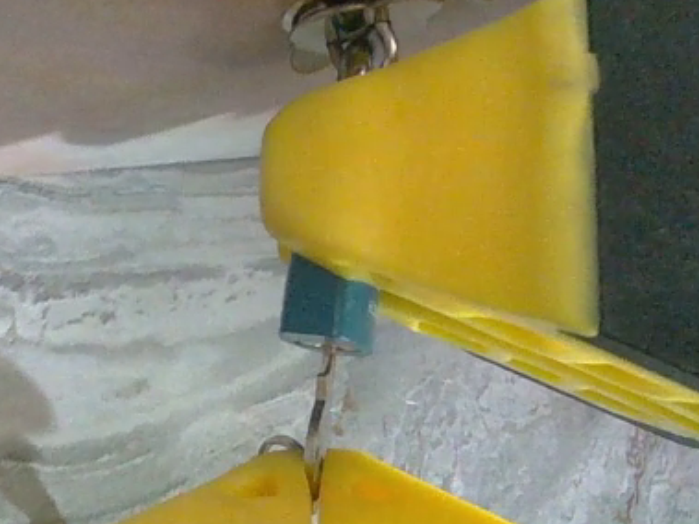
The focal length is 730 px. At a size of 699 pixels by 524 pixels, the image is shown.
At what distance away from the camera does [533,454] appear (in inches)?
8.06

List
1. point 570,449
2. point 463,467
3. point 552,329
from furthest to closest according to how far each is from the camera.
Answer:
point 570,449
point 463,467
point 552,329

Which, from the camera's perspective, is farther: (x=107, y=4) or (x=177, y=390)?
(x=177, y=390)

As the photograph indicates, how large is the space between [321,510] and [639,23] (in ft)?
0.184

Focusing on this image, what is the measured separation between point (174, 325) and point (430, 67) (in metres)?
0.070

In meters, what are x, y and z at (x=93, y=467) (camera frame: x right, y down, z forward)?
(-0.038, 0.030, 0.105)

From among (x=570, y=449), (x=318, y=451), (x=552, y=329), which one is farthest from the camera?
(x=570, y=449)

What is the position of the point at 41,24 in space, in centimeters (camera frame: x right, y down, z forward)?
(-3.3, -2.5, 7.3)

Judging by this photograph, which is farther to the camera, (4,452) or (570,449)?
(570,449)

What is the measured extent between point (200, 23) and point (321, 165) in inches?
0.94

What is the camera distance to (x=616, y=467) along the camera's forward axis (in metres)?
0.242

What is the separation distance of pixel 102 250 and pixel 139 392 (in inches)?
0.96

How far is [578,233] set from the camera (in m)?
0.065

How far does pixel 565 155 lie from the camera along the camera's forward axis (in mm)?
67

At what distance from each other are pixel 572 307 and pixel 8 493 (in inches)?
3.01

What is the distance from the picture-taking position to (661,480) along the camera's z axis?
26.7cm

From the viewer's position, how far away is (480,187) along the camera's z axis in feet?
0.235

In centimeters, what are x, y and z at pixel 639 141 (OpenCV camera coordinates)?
(2.5, -1.1, 6.4)

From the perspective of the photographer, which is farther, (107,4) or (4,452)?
(4,452)

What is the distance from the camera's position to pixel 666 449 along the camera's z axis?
28.1cm

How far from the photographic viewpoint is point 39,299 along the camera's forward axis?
108mm

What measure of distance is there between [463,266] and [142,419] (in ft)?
0.218

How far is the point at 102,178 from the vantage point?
124 mm
